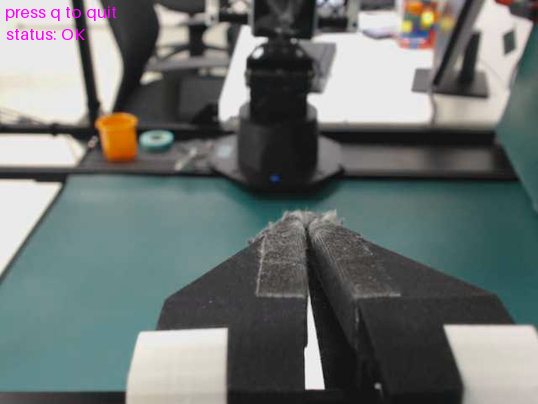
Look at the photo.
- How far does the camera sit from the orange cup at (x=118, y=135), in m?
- 0.859 meters.
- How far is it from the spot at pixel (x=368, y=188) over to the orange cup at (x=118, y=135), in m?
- 0.399 meters.
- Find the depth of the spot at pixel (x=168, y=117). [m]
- 1.500 meters.
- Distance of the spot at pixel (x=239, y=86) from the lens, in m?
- 1.195 meters.
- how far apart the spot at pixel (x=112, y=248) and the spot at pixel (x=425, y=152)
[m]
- 0.552 meters.
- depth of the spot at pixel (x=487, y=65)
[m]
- 1.341 meters.
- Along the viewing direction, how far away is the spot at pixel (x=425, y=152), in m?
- 0.937 meters.
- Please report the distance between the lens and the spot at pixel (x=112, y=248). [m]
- 0.668 meters.
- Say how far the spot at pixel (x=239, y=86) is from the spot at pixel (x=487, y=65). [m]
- 0.628 meters.
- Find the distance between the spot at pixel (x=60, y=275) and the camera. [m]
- 0.617 meters.
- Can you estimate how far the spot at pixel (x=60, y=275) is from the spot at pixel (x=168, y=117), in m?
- 0.943 meters.
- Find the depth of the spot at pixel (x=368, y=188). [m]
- 0.836 meters.
